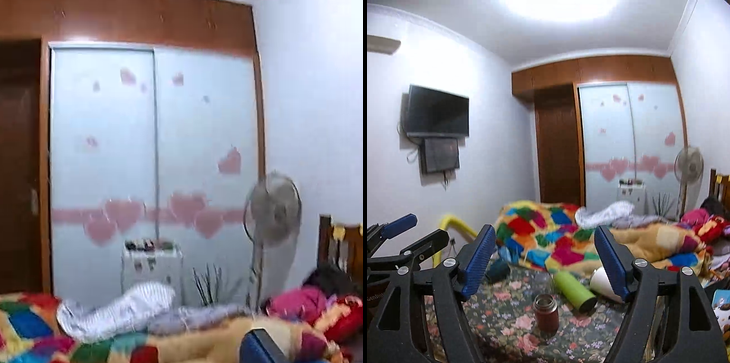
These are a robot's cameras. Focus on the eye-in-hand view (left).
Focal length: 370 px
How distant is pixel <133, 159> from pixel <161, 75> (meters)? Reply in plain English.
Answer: distance from pixel <161, 75> to pixel <133, 159> is roughly 0.636m
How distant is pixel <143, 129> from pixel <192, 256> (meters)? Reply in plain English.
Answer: distance from pixel <192, 256> to pixel <143, 129> is roughly 0.932m
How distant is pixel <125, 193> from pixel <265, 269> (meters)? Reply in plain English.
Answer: distance from pixel <265, 269> to pixel <125, 193> is roughly 1.173m
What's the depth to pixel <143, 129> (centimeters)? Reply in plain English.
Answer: Measured from the camera, pixel <143, 129> is 248.1cm away.
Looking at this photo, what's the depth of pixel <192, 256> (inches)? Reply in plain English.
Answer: From the viewpoint of this photo, pixel <192, 256> is 99.1in away.
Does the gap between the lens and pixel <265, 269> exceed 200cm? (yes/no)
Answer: yes
